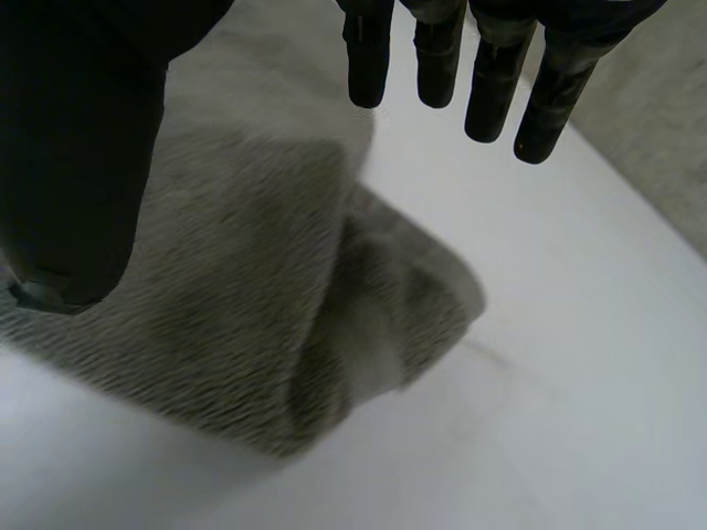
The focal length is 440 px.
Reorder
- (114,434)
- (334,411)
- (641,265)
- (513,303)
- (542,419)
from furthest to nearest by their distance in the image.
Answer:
(641,265) → (513,303) → (542,419) → (334,411) → (114,434)

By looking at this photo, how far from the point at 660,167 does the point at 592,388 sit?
45.8 centimetres

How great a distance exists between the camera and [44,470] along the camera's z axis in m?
0.143

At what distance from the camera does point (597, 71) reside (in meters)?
0.625

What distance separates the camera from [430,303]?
0.265 meters

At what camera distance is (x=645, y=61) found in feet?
1.911

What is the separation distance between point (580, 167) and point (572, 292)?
0.897 ft

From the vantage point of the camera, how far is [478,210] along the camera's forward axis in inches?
14.25

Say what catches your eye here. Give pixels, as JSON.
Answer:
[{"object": "towel", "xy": [255, 299]}]

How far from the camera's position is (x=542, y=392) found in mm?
269

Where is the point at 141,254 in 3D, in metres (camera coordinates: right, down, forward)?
(-0.097, -0.003, 0.202)

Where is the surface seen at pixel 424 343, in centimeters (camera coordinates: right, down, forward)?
(4.2, 4.7, 24.6)

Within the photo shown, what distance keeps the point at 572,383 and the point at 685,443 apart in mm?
105

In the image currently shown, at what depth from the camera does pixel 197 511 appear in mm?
154

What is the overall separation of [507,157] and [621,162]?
0.293 m

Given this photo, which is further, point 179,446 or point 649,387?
point 649,387

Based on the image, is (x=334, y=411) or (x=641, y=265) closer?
(x=334, y=411)

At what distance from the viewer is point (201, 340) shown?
18.9 centimetres
